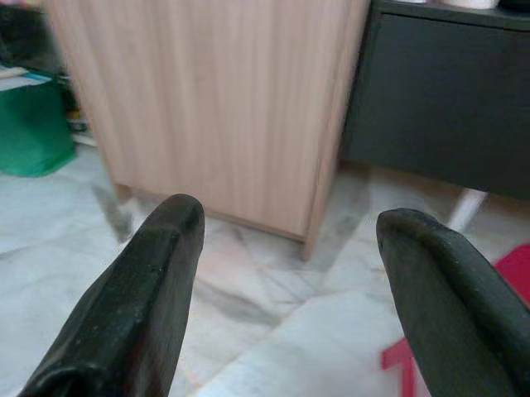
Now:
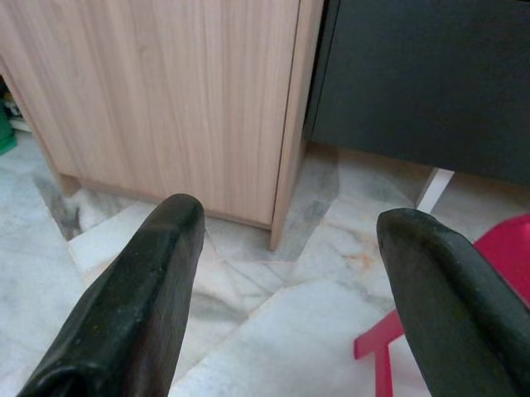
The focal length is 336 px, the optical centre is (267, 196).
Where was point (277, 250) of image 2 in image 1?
[310, 260]
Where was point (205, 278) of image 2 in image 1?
[242, 284]
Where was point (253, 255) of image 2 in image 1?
[287, 265]
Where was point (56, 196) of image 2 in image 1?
[111, 203]
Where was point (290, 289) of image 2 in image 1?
[320, 298]
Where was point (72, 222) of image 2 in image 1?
[124, 227]
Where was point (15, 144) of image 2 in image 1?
[76, 156]
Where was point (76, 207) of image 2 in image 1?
[128, 213]
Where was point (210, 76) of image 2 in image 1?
[256, 102]
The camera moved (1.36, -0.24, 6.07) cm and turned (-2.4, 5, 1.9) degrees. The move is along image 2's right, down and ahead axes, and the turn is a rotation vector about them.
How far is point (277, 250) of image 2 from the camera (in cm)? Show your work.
Same point in image 1: (310, 260)
Lens distortion: small
Without the rotation = (310, 260) rotated by (2.4, -5, -1.9) degrees = (282, 244)
Disparity in y = 244 - 250 = -6 px, too small to triangulate
Depth by eye: about 81.1 cm
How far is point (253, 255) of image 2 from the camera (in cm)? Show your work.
Same point in image 1: (287, 265)
Lens distortion: small
Without the rotation = (287, 265) rotated by (2.4, -5, -1.9) degrees = (260, 250)
Disparity in x = 260 - 253 = 7 px, too small to triangulate
Depth by eye: about 79.4 cm
